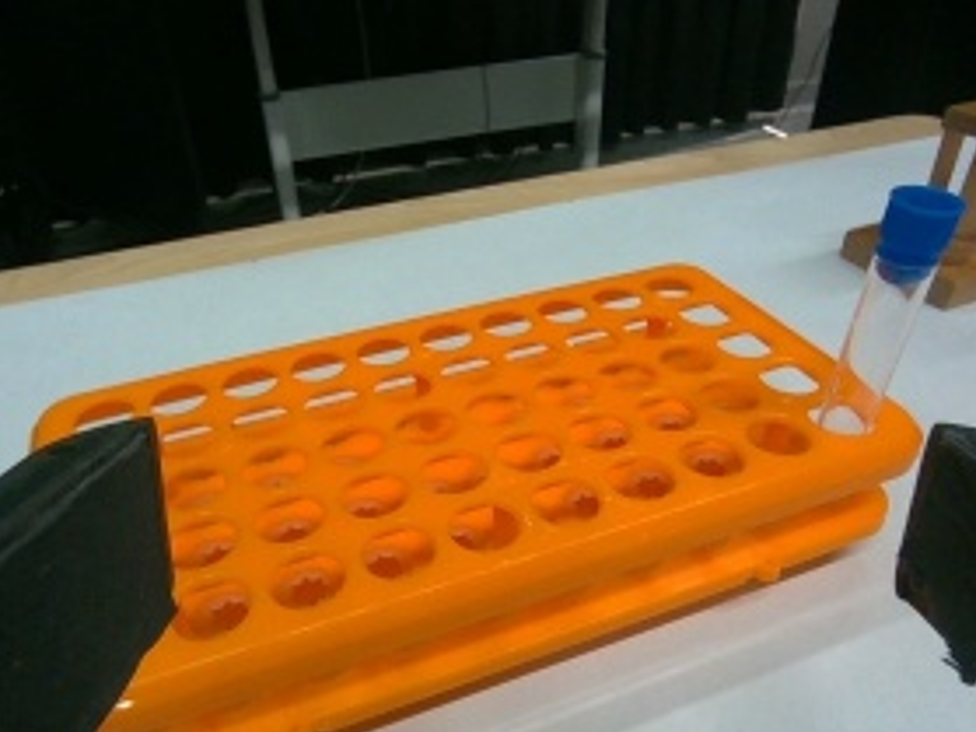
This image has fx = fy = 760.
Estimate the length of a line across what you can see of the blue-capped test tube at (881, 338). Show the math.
Actual size ~ 6.8 cm
Edges: (850, 433), (932, 187)
Apparent size = sqrt((932 - 850)**2 + (433 - 187)**2) = 259 px
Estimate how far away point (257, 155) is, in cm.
210.9
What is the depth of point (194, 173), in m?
1.57
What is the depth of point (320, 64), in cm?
185.7
